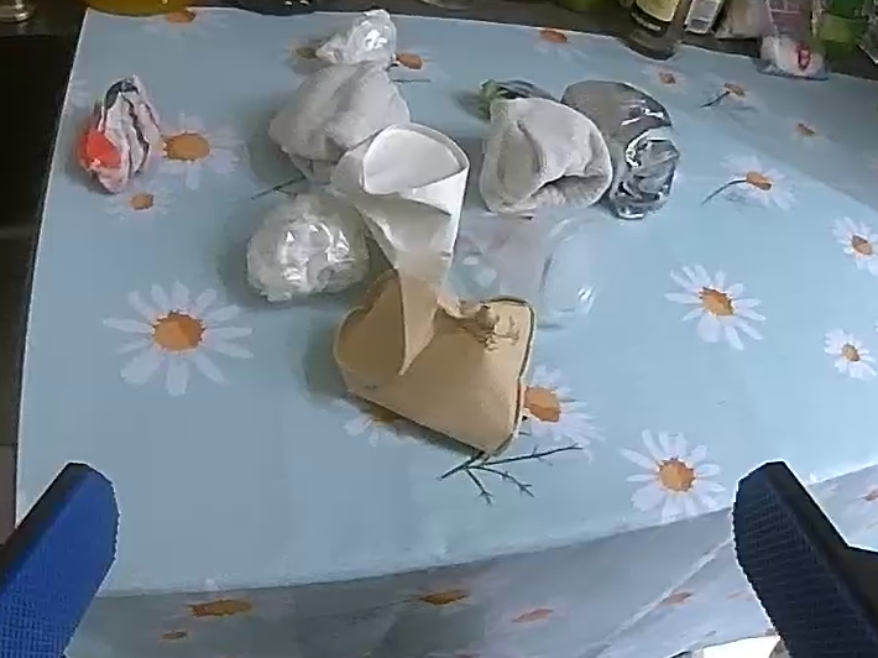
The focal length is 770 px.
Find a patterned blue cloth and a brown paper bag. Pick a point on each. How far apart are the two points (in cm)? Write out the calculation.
Patterned blue cloth: pixel (831, 301), depth ≈ 47.1 cm
Brown paper bag: pixel (426, 358), depth ≈ 32.0 cm
Gap across the image ≈ 27.5 cm
Depth gap = 47.1 - 32.0 = 15.1 cm
Total distance = √(gap across the image² + depth gap²) = √(27.5² + 15.1²) = 31.4 cm
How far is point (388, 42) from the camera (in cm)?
50.4
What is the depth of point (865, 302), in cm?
47.9
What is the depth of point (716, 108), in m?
0.610
